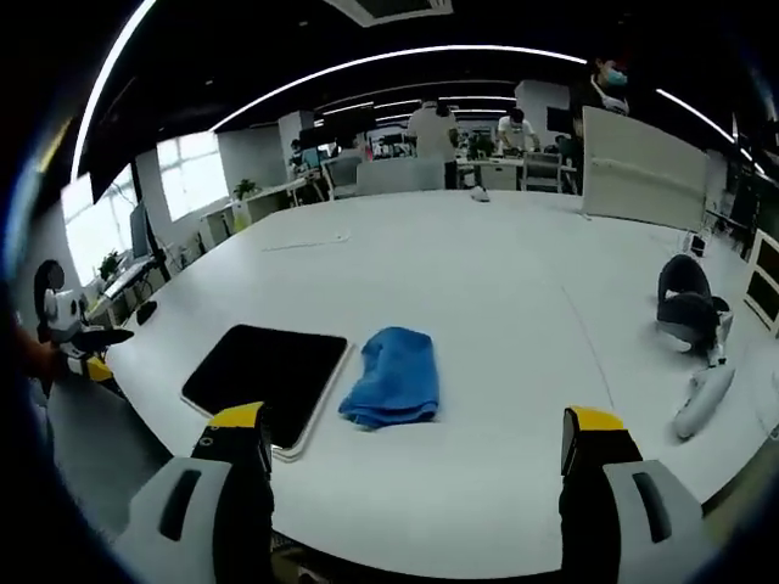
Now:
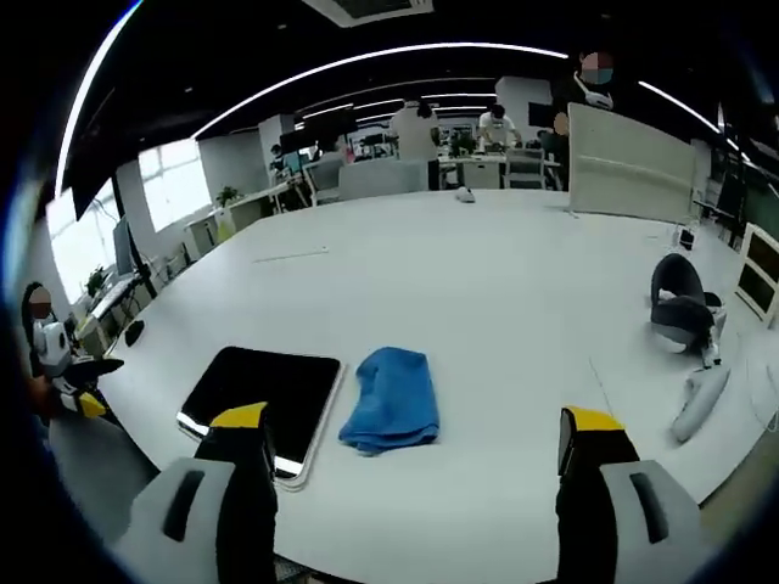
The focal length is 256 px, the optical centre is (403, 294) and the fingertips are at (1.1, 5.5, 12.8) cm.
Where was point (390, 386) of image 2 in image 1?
[393, 363]
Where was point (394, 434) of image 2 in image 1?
[394, 410]
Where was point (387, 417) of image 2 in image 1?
[388, 392]
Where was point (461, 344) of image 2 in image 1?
[466, 330]
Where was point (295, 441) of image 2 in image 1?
[295, 413]
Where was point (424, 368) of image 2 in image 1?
[428, 348]
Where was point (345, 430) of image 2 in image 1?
[345, 402]
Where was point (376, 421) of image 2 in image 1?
[377, 394]
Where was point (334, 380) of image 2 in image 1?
[339, 357]
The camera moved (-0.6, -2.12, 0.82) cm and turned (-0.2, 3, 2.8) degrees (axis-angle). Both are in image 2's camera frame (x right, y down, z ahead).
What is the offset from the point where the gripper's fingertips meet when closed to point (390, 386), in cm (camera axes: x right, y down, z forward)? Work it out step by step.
In image 1: (393, 363)
Lens distortion: too large to triangulate
Depth ≈ 23.0 cm
Right of the camera ≈ -1.3 cm
Down from the camera ≈ 8.6 cm
Offset = (right, down, depth) − fingertips = (-1.3, 8.6, 23.0) − (1.1, 5.5, 12.8) = (-2.4, 3.1, 10.2) cm
Would the fingertips close on that exact spot? no
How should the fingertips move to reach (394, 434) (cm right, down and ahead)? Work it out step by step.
In image 1: (394, 410)
Lens distortion: too large to triangulate
Depth ≈ 19.8 cm
Right of the camera ≈ -0.8 cm
Down from the camera ≈ 12.2 cm
Offset = (right, down, depth) − fingertips = (-0.8, 12.2, 19.8) − (1.1, 5.5, 12.8) = (-1.9, 6.7, 7.0) cm
Would the fingertips close on that exact spot? no
